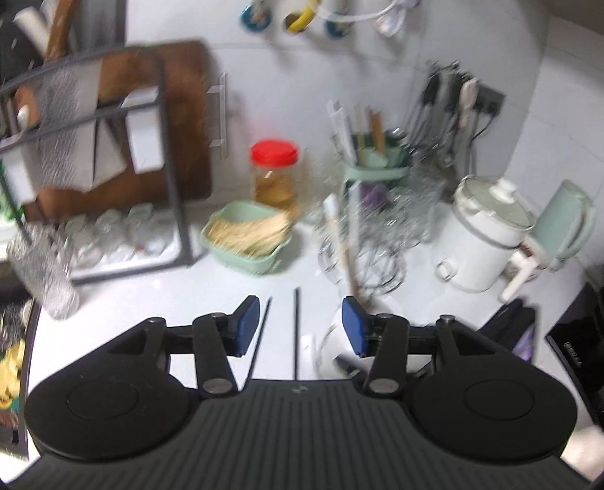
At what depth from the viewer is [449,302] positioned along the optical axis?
47.8 cm

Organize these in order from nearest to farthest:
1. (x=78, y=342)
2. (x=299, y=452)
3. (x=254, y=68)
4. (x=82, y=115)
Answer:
(x=299, y=452)
(x=82, y=115)
(x=78, y=342)
(x=254, y=68)

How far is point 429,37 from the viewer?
490 millimetres

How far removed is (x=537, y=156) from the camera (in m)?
0.762

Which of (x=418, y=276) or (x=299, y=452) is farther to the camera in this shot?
(x=418, y=276)

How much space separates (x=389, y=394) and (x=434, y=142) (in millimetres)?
696

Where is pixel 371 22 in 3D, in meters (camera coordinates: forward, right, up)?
(0.440, 0.143, 0.439)

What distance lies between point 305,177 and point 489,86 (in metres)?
0.663

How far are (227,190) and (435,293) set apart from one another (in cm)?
48.4

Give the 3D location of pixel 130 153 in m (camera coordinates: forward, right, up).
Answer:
(0.340, -0.246, 0.120)

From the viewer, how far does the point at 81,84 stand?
23.2 centimetres

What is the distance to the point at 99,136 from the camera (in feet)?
0.987

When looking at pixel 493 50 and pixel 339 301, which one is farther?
pixel 493 50

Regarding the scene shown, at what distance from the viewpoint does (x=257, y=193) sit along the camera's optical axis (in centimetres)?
53.7

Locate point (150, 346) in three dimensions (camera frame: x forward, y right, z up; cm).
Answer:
(7.5, -4.7, -3.4)

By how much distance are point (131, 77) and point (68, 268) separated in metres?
0.358

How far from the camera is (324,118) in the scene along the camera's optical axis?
565mm

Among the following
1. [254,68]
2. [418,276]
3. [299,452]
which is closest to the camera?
[299,452]

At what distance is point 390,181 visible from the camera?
58.9 cm

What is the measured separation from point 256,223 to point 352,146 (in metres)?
0.232

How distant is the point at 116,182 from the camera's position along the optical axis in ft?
1.370

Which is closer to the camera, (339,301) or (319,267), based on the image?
(339,301)

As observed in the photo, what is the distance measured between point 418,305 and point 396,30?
0.550 metres
